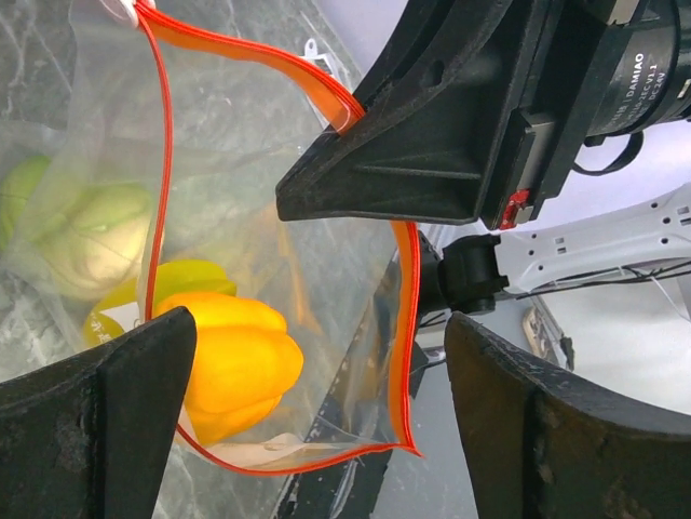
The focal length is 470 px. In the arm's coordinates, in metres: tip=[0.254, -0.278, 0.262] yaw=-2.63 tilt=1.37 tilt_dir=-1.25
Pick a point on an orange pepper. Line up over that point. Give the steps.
Orange pepper: pixel (235, 361)
Going straight down, the gripper lands at: (70, 390)
Error right in the picture ≈ 0.026 m
Error up in the picture ≈ 0.001 m
Picture right, in the arm's axes = (cos(yaw), sin(yaw)) = (cos(-2.63), sin(-2.63)) = (-0.872, -0.490)
Picture up, in the arm's axes = (-sin(yaw), cos(yaw)) = (0.490, -0.872)
Move = error right · picture right + error up · picture up = 0.026 · (-0.872, -0.490) + 0.001 · (0.490, -0.872) = (-0.022, -0.014) m
Target = tip + move = (0.254, -0.278) + (-0.022, -0.014) = (0.232, -0.292) m
Distance to move = √((-0.022)² + (-0.014)²) = 0.026 m
Lined up to begin with (within 0.02 m)? 0.026 ≥ 0.02, so no
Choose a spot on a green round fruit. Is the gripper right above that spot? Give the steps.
Green round fruit: pixel (85, 233)
Going straight down, the gripper lands at: (70, 390)
Error right in the picture ≈ -0.035 m (measured in the arm's xy plane; from this camera angle, the point appears right of the landing spot)
Error up in the picture ≈ 0.077 m
Picture right, in the arm's axes = (cos(yaw), sin(yaw)) = (cos(-2.63), sin(-2.63)) = (-0.872, -0.490)
Picture up, in the arm's axes = (-sin(yaw), cos(yaw)) = (0.490, -0.872)
Move = error right · picture right + error up · picture up = -0.035 · (-0.872, -0.490) + 0.077 · (0.490, -0.872) = (0.068, -0.050) m
Target = tip + move = (0.254, -0.278) + (0.068, -0.050) = (0.322, -0.328) m
Distance to move = √(0.068² + (-0.050)²) = 0.084 m
Lined up (within 0.02 m)? 0.084 ≥ 0.02, so no
